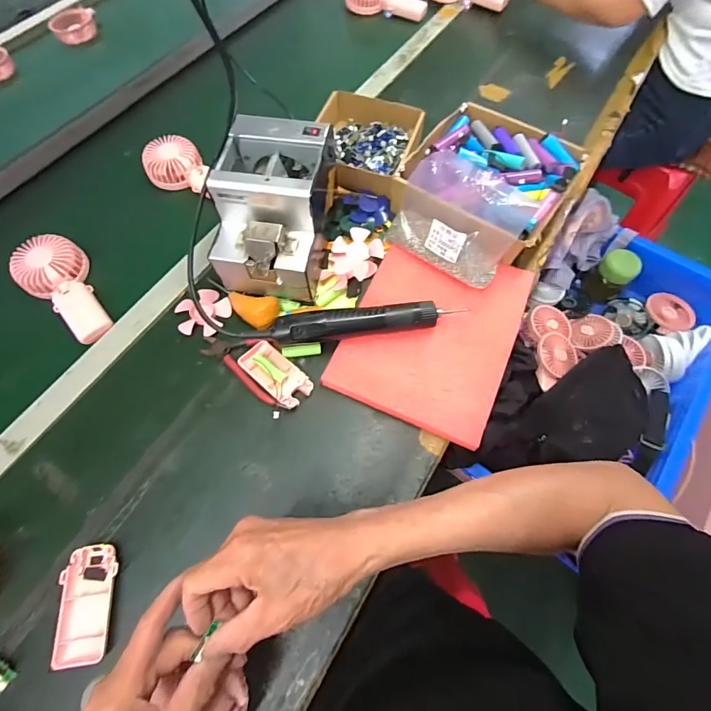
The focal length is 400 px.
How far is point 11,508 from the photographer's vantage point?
1.438 ft

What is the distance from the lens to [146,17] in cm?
88.4

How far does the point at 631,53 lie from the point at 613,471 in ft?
2.828

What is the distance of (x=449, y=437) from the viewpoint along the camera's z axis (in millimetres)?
469

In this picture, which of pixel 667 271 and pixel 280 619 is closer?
pixel 280 619

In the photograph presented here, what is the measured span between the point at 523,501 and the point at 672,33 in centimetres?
100.4

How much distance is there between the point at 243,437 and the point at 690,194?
8.054 ft

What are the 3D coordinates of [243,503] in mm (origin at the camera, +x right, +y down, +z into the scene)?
(-122, 157, 445)

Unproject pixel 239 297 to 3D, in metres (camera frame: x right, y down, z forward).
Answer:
(-0.155, -0.080, 0.525)

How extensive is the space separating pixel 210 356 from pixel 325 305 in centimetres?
16.2

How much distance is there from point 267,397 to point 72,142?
2.053 feet

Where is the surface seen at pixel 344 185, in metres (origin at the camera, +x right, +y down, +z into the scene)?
(-0.018, -0.264, 0.593)

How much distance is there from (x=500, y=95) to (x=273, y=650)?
87.9cm

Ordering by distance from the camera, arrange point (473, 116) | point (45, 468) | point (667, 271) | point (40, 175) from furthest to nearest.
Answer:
point (667, 271)
point (40, 175)
point (473, 116)
point (45, 468)

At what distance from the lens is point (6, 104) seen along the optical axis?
31.22 inches

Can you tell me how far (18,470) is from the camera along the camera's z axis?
0.454 metres

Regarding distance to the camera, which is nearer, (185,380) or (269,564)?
(269,564)

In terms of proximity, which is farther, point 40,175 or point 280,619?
point 40,175

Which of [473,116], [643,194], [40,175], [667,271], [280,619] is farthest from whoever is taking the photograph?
[643,194]

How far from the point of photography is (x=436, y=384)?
485 millimetres

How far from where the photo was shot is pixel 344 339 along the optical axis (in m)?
0.501

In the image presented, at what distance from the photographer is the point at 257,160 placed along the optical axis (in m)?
0.497

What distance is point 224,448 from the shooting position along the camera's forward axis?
471 millimetres
